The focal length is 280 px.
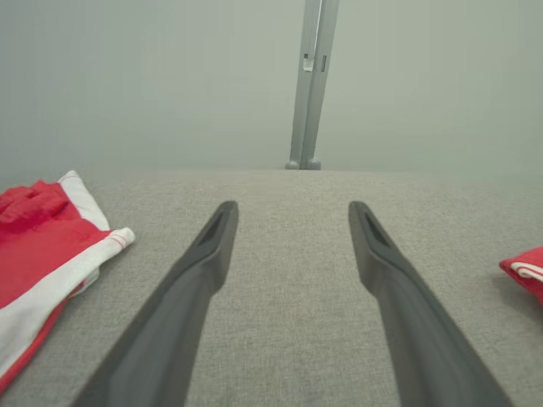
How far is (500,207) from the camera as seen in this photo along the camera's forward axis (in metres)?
0.36

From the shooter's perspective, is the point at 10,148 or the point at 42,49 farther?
the point at 10,148

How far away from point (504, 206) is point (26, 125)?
0.94 meters

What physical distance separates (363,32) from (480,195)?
44.6cm

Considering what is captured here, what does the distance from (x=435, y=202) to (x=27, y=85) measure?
0.81m

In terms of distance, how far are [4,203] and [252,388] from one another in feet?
0.96

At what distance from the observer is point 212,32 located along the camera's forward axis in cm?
56.7

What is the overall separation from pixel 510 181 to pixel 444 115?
0.36m

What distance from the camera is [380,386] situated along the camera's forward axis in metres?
0.17

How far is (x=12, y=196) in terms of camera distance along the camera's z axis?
284 mm

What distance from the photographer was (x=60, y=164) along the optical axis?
2.257 feet

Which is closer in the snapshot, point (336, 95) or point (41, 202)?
point (41, 202)

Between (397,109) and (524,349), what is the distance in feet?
2.13

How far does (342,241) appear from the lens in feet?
0.90

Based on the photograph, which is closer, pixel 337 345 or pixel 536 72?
pixel 337 345

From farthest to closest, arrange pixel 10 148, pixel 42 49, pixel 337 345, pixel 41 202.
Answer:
pixel 10 148, pixel 42 49, pixel 41 202, pixel 337 345

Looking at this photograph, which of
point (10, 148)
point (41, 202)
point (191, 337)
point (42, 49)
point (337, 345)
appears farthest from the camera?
point (10, 148)

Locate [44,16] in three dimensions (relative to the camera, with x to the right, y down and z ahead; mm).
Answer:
(-437, -360, 519)

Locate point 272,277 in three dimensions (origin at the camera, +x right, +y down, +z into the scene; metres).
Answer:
(0.001, 0.061, 0.233)

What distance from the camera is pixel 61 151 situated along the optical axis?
0.67 meters

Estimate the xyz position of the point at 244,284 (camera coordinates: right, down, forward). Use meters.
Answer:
(-0.021, 0.065, 0.226)

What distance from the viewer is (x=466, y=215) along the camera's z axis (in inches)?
13.10

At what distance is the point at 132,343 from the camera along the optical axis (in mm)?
59
